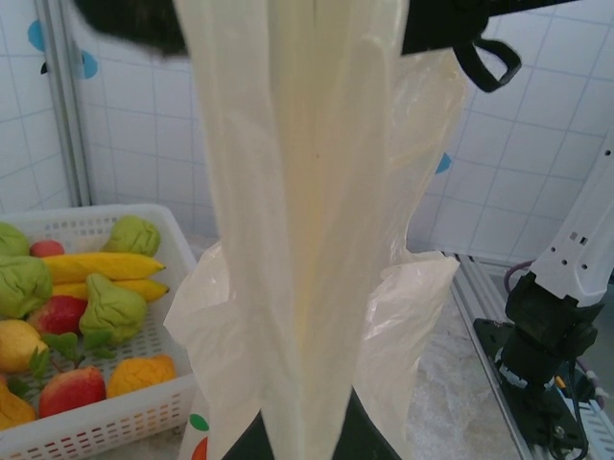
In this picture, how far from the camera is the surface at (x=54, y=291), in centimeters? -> 45.7 cm.
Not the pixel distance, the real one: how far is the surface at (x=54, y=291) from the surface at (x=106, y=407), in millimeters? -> 254 mm.
